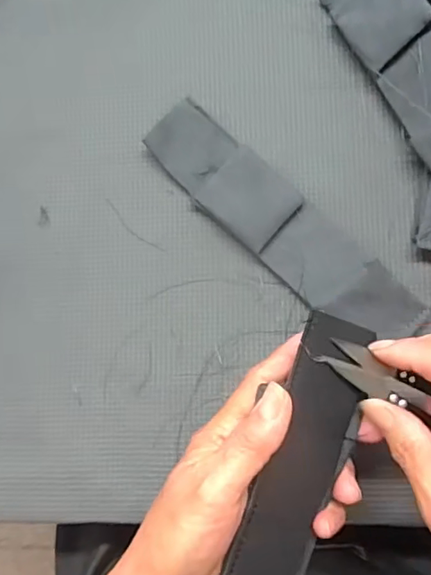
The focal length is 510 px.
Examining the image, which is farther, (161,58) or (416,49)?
(161,58)

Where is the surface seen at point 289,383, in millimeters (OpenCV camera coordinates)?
(34, 44, 240)

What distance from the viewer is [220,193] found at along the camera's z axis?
12.43 inches

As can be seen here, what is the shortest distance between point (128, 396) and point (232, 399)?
0.098 meters

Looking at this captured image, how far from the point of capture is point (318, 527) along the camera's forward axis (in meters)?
0.247

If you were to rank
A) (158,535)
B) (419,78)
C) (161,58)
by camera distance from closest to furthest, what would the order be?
(158,535) < (419,78) < (161,58)

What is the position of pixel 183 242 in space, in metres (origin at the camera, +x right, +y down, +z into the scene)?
(-0.021, -0.030, 0.330)

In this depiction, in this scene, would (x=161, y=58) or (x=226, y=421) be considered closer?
(x=226, y=421)

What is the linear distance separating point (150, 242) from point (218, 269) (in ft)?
0.157

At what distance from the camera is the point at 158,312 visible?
328 mm

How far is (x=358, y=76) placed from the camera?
326 mm

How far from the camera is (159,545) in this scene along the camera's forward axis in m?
0.223

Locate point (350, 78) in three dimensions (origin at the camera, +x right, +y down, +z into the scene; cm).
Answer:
(8.6, -13.4, 32.7)

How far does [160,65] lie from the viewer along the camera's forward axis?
0.344 metres

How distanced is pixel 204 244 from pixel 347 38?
15.7 cm

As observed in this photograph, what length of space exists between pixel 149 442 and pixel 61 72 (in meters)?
0.254

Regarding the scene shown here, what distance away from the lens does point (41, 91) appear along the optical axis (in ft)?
1.124

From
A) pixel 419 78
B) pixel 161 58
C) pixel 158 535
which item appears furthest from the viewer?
pixel 161 58

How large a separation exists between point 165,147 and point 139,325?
0.373ft

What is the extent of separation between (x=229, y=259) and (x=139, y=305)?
65mm

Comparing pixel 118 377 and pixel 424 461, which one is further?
pixel 118 377

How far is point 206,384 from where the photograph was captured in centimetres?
32.5

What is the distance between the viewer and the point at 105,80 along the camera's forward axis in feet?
1.126
